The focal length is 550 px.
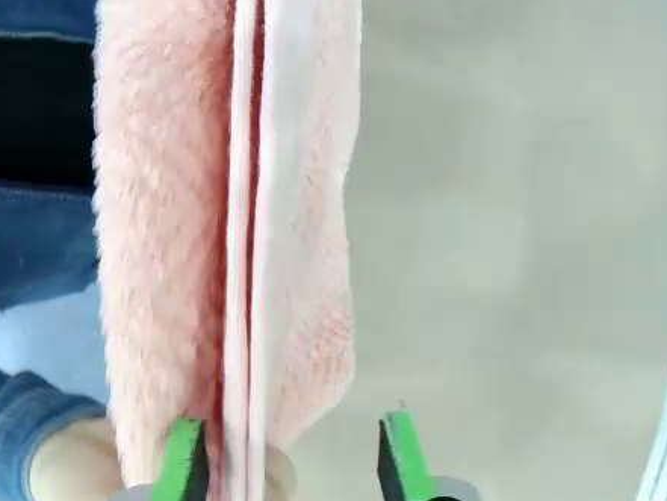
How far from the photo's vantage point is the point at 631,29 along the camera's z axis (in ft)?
1.580

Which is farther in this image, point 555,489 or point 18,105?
point 555,489

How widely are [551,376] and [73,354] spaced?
5.565ft

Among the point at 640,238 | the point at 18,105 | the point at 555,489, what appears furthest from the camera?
the point at 555,489

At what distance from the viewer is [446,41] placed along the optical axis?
0.531m

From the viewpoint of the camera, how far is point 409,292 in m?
0.573

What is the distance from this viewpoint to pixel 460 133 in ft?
1.774

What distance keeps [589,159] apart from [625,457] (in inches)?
13.03

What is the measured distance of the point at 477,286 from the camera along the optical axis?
0.555m

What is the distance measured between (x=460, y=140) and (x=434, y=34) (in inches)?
4.48

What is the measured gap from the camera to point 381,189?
22.29 inches

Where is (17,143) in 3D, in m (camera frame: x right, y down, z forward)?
(-0.266, -0.097, 0.408)

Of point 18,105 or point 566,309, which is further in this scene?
point 566,309

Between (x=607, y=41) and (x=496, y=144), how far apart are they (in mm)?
166

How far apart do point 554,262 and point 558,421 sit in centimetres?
17.5

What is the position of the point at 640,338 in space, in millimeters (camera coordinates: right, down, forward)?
(328, 87, 517)

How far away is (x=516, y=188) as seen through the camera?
0.534 metres

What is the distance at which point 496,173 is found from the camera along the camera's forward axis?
0.536 meters

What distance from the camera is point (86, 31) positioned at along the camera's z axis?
0.467m

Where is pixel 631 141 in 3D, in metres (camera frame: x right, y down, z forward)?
(0.304, -0.115, 0.499)

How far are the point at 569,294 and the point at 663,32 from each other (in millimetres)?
299

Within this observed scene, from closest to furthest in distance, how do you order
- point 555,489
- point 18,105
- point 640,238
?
point 18,105 < point 640,238 < point 555,489

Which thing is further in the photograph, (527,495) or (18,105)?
(527,495)
